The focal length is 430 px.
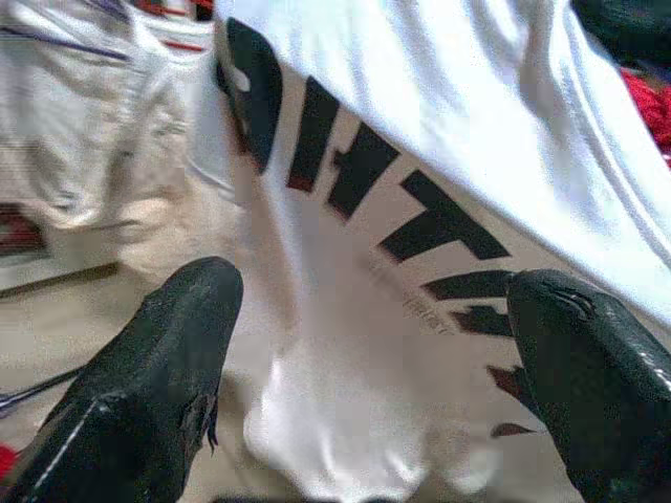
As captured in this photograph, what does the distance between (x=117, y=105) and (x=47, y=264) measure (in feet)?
2.156

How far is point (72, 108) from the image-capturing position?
0.628 m

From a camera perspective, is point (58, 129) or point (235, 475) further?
point (235, 475)

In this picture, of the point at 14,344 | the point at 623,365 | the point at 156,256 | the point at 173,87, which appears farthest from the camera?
the point at 14,344

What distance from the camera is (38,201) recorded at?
0.599m

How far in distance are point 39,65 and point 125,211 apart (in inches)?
9.01

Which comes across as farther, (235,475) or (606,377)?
(235,475)

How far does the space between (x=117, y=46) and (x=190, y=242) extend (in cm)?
31.1

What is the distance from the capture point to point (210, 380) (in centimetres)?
8.0

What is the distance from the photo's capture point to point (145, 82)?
0.556 m

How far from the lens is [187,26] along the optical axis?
25.36 inches

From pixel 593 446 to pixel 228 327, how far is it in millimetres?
72

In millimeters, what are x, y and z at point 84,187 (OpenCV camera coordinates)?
(-377, -101, 617)

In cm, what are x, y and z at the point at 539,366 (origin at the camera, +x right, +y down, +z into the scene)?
(4.1, 2.3, 8.8)

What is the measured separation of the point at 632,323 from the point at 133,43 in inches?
23.94

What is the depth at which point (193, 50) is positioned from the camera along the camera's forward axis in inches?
26.03

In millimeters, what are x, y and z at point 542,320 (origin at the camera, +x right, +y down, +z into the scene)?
(40, 13, 86)

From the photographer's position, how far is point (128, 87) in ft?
1.783

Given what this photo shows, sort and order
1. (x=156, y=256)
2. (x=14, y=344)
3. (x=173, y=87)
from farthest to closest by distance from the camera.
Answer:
(x=14, y=344), (x=156, y=256), (x=173, y=87)

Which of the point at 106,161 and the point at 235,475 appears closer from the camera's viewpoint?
the point at 106,161

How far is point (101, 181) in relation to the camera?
0.612 m

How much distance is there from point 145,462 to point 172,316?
2.2 cm

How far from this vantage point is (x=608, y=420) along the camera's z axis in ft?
0.222
